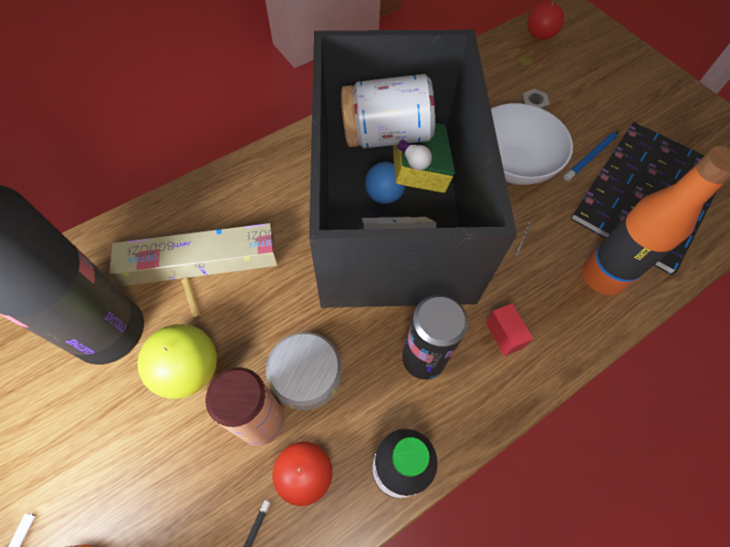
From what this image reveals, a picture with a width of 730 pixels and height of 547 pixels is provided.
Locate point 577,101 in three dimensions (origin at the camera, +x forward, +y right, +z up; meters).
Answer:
(0.776, 0.347, 0.281)

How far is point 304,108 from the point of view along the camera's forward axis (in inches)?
79.11

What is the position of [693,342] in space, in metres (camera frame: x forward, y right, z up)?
(1.565, 1.084, -0.227)

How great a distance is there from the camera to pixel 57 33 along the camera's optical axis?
2.195 meters

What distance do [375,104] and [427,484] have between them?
1.384 feet

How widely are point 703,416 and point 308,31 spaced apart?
6.614ft

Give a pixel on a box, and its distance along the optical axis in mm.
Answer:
(192, 254), 595 mm

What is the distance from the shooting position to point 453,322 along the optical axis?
0.454 metres

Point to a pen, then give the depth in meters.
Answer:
(590, 156), 0.710 meters

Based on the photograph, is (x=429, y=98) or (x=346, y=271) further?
(x=429, y=98)

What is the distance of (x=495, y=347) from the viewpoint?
583 millimetres

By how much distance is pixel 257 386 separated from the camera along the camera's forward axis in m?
0.423

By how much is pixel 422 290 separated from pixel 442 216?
147 mm

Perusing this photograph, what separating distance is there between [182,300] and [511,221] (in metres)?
0.409

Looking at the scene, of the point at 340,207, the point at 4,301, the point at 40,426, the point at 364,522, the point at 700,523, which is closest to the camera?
the point at 4,301

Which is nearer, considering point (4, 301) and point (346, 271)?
point (4, 301)

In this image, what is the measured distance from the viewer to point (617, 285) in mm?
594

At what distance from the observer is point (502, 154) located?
0.717 metres

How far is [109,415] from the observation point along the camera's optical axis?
53.9 cm

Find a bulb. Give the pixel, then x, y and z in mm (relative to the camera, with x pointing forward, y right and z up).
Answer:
(415, 155), at (566, 60, 141)

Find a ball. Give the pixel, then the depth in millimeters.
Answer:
[383,183], 628 millimeters
